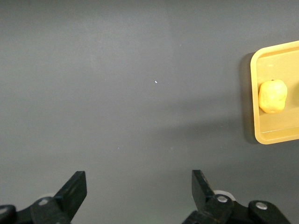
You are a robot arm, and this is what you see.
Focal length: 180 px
- So how long's the potato at 272,95? Tell me briefly.
- Physically, the potato at 272,95 is about 8.8 cm in length.
